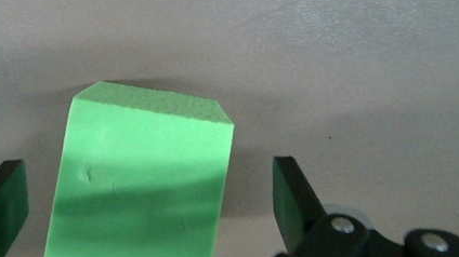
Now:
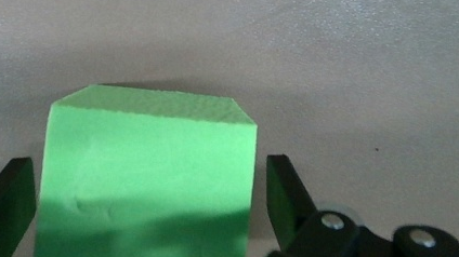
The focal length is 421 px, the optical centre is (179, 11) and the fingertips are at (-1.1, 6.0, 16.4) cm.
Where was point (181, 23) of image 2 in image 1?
[168, 30]
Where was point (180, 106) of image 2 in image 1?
[173, 105]
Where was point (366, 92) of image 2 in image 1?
[322, 89]
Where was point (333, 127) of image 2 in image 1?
[295, 119]
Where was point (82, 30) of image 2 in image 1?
[84, 35]
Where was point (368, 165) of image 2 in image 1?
[322, 150]
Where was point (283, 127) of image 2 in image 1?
[252, 119]
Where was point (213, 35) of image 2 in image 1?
[195, 40]
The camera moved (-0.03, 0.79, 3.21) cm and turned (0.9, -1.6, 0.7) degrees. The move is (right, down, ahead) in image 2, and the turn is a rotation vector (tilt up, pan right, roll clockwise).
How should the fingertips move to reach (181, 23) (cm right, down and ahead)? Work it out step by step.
Match in image 1: (168, 30)
Lens distortion: small
With the camera's turn undone = (168, 30) rotated by (-0.9, 1.6, -0.7) degrees = (180, 37)
Shift in y = 37 - 23 = 14 px
Pixels from centre = 37 - 11 = 26 px
Depth = (focal length · move down - pixels from centre · move ahead) / shift = (421 · 0.79 - 26 · 3.21) / 14 = (332.59 - 83.46) / 14 = 249.13 / 14 = 17.8 cm
Right of the camera = (x - centre x) · depth / focal length = (181 - 179) · 17.8 / 421 = 0.1 cm
Down from the camera = (y - centre y) · depth / focal length = (23 - 11) · 17.8 / 421 = 0.5 cm
Offset = (right, down, depth) - fingertips = (0.1, 0.5, 17.8) - (-1.1, 6.0, 16.4) = (1.2, -5.5, 1.4) cm
If I closed now, would that point be between the fingertips? no
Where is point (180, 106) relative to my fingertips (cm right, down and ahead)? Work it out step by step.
Match in image 1: (173, 105)
Lens distortion: small
With the camera's turn undone = (173, 105) rotated by (-0.9, 1.6, -0.7) degrees = (186, 112)
Shift in x = 186 - 180 = 6 px, too small to triangulate
Estimated depth ≈ 14.4 cm
Right of the camera = (x - centre x) · depth / focal length = (180 - 179) · 14.4 / 421 = 0.0 cm
Down from the camera = (y - centre y) · depth / focal length = (106 - 11) · 14.4 / 421 = 3.2 cm
Offset = (right, down, depth) - fingertips = (0.0, 3.2, 14.4) - (-1.1, 6.0, 16.4) = (1.1, -2.8, -2.0) cm
If I closed now, would that point be between the fingertips? no
